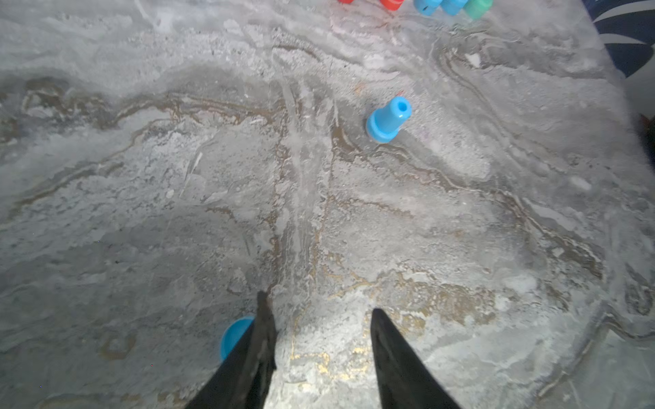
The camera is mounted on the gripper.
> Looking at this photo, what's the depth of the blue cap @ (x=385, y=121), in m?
Depth: 0.17 m.
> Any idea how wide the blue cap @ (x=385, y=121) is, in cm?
2 cm, roughly.
